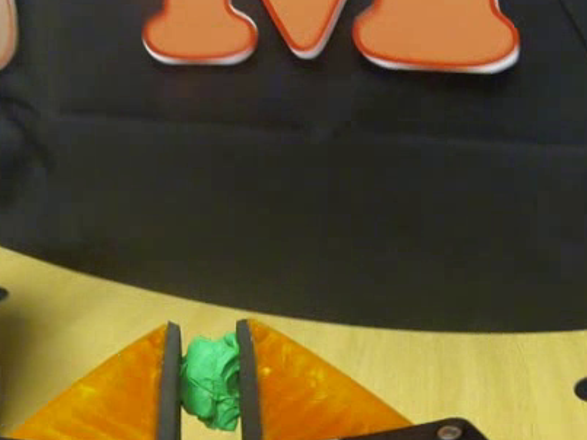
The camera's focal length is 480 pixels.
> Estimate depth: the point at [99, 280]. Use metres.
~0.676 metres
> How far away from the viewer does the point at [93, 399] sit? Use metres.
~0.099 metres
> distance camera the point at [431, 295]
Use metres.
~0.557 metres
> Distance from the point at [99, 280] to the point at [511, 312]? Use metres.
~0.591 metres
